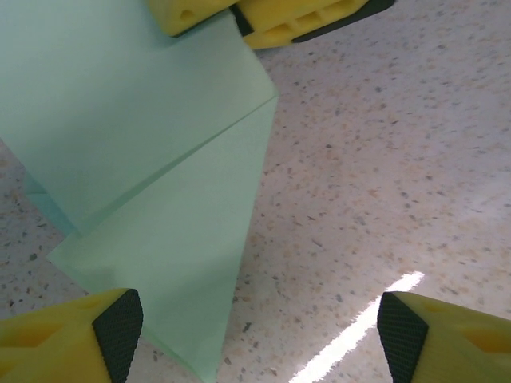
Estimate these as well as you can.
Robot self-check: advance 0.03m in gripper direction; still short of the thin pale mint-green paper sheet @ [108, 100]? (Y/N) Y
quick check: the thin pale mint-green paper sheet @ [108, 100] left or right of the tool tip Looks like left.
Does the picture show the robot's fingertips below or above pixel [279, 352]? In the picture, the robot's fingertips are above pixel [279, 352].
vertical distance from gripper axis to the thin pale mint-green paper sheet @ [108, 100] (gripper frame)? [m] 0.051m up relative to the gripper axis.
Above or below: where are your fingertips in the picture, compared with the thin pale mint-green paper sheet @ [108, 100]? In the picture, the fingertips are below the thin pale mint-green paper sheet @ [108, 100].
